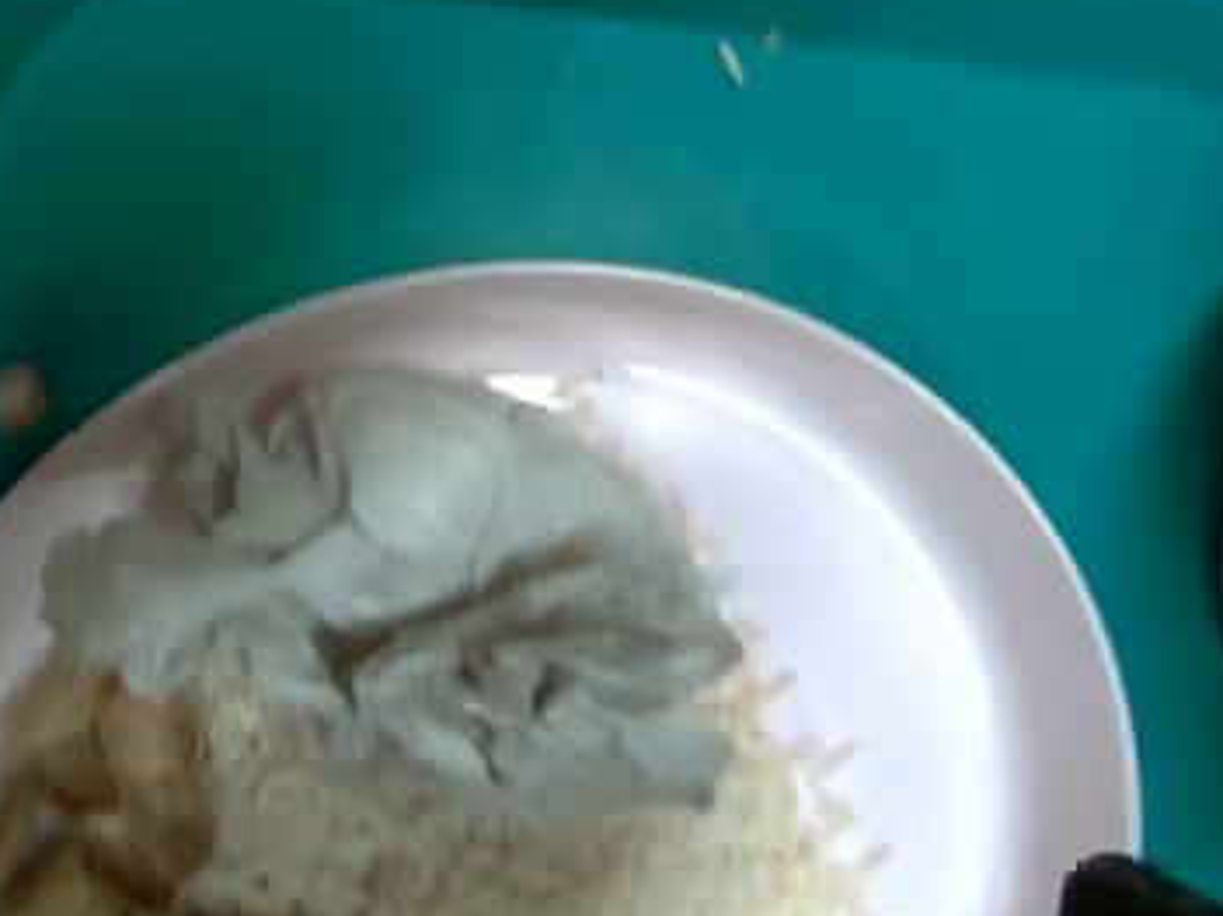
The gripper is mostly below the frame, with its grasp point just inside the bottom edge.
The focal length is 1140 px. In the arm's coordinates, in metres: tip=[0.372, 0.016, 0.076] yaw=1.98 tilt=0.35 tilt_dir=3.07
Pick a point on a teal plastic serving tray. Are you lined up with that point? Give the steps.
Teal plastic serving tray: pixel (228, 88)
Where the gripper would land: (462, 748)
Offset right in the picture ≈ -0.027 m
Offset up in the picture ≈ 0.080 m
Picture right, in the arm's axes = (cos(yaw), sin(yaw)) = (cos(1.98), sin(1.98)) = (-0.398, 0.917)
Picture up, in the arm's axes = (-sin(yaw), cos(yaw)) = (-0.917, -0.398)
Move = offset right × picture right + offset up × picture up = -0.027 × (-0.398, 0.917) + 0.080 × (-0.917, -0.398) = (-0.063, -0.057) m
Target = tip + move = (0.372, 0.016) + (-0.063, -0.057) = (0.309, -0.041) m
Distance to move = √((-0.063)² + (-0.057)²) = 0.085 m
Lined up (within 0.02 m)? 0.085 ≥ 0.02, so no
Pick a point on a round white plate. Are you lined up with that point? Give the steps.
Round white plate: pixel (911, 586)
Where the gripper would land: (462, 748)
Offset right in the picture ≈ 0.074 m
Offset up in the picture ≈ 0.008 m
Picture right, in the arm's axes = (cos(yaw), sin(yaw)) = (cos(1.98), sin(1.98)) = (-0.398, 0.917)
Picture up, in the arm's axes = (-sin(yaw), cos(yaw)) = (-0.917, -0.398)
Move = offset right × picture right + offset up × picture up = 0.074 × (-0.398, 0.917) + 0.008 × (-0.917, -0.398) = (-0.037, 0.065) m
Target = tip + move = (0.372, 0.016) + (-0.037, 0.065) = (0.335, 0.081) m
Distance to move = √((-0.037)² + 0.065²) = 0.075 m
Lined up (within 0.02 m)? 0.075 ≥ 0.02, so no
